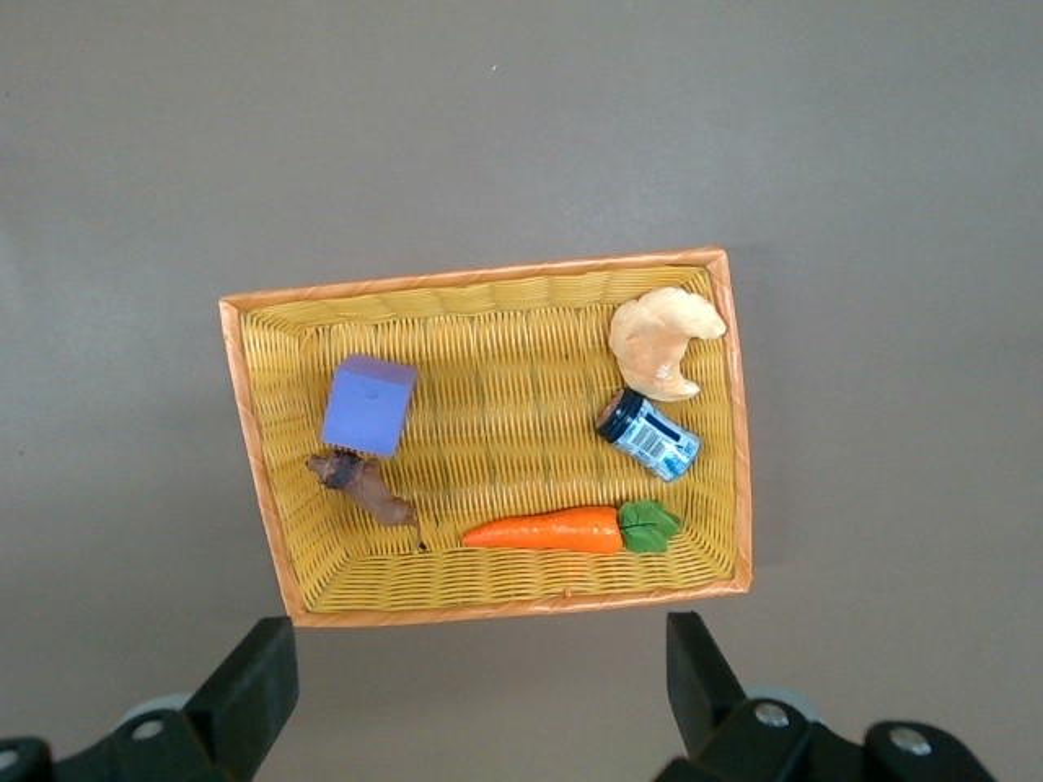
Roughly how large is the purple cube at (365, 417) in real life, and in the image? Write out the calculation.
Physical size ≈ 7.8 cm
Edge pixels: (358, 449), (379, 359)
Apparent size = √((379 - 358)² + (449 - 359)²) = 92 px
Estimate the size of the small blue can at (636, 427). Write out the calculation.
Physical size ≈ 8.1 cm
Edge pixels: (608, 406), (688, 465)
Apparent size = √((688 - 608)² + (465 - 406)²) = 99 px
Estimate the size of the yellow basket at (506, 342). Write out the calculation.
Physical size ≈ 39.6 cm
Edge pixels: (251, 468), (745, 418)
Apparent size = √((745 - 251)² + (468 - 418)²) = 497 px
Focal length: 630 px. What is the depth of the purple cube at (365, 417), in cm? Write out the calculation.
Distance from the camera = focal length × physical size / apparent size = 630 × 7.8 / 92 = 53.4 cm
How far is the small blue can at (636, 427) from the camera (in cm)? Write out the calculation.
Distance from the camera = focal length × physical size / apparent size = 630 × 8.1 / 99 = 51.5 cm
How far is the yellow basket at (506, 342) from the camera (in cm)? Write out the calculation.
Distance from the camera = focal length × physical size / apparent size = 630 × 39.6 / 497 = 50.2 cm
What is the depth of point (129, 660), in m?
0.617
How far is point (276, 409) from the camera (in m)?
0.520
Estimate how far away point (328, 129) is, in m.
0.529
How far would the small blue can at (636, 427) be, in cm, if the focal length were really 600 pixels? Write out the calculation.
Distance from the camera = focal length × physical size / apparent size = 600 × 8.1 / 99 = 49.1 cm
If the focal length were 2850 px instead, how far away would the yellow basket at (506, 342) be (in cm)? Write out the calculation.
Distance from the camera = focal length × physical size / apparent size = 2850 × 39.6 / 497 = 227.1 cm
